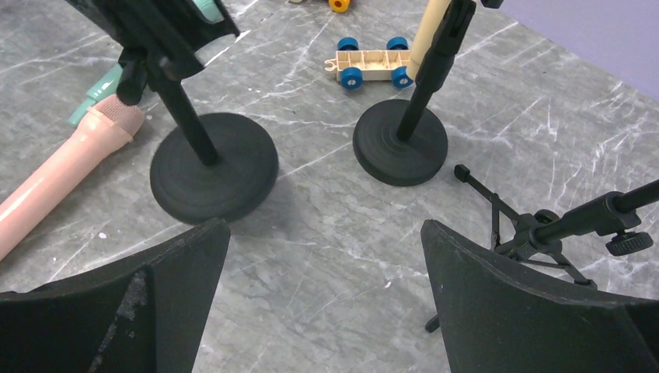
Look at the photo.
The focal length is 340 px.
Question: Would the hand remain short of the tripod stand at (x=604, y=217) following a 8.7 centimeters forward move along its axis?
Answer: no

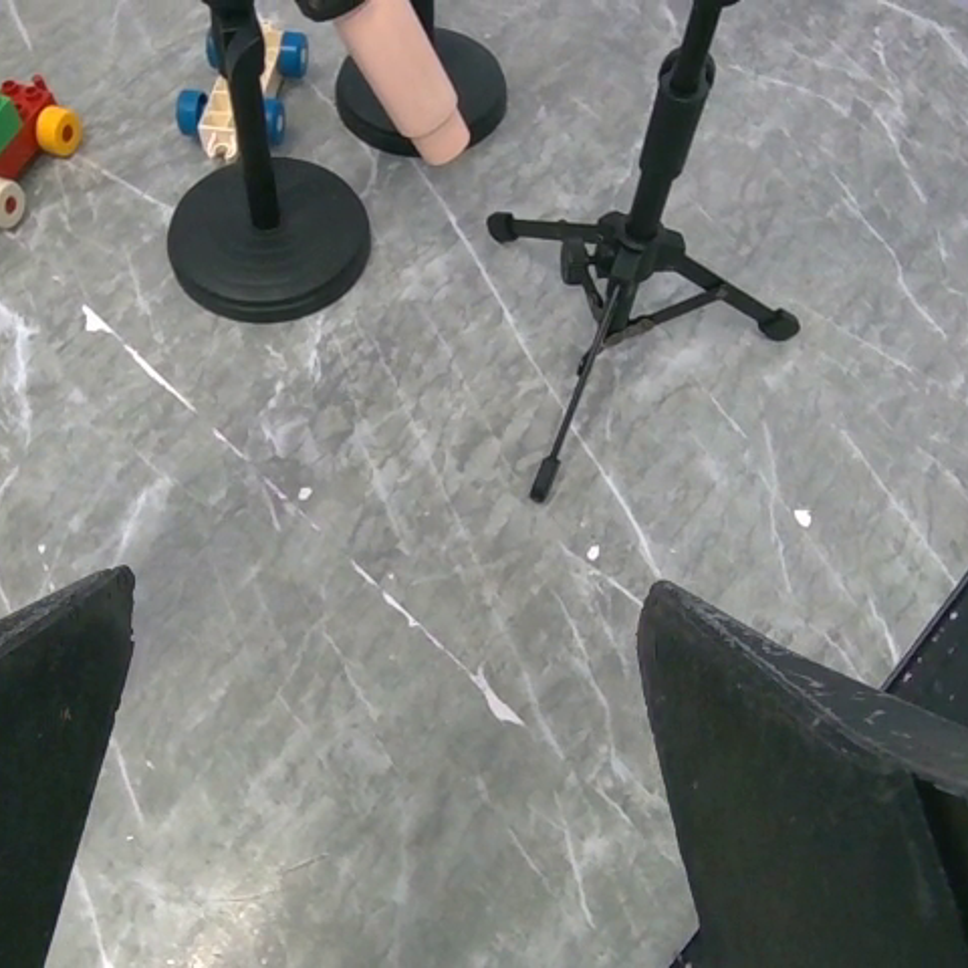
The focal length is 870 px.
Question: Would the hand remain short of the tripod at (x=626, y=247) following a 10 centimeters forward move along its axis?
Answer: yes

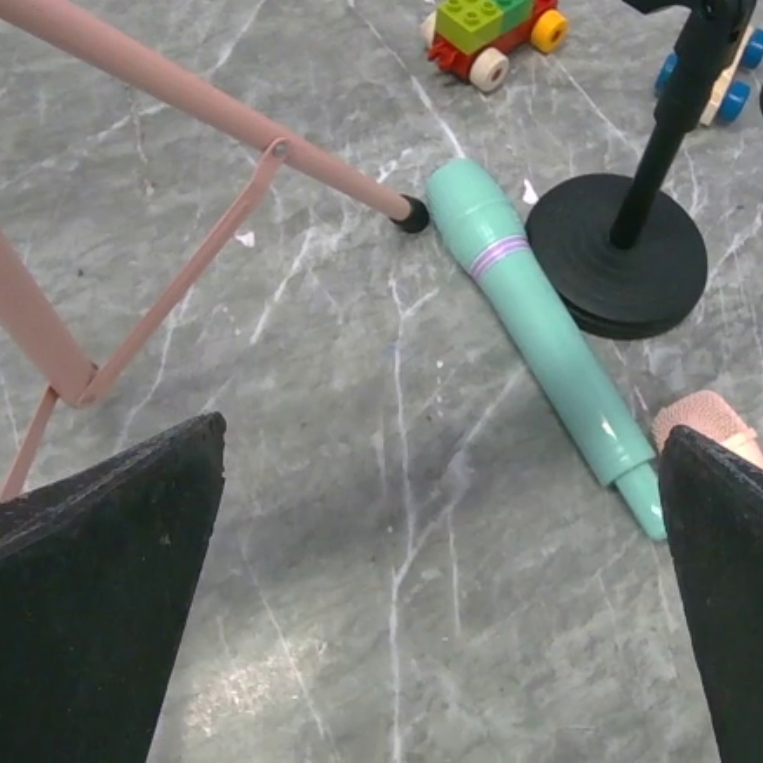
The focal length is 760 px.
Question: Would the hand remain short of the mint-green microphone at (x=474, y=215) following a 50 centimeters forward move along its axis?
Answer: no

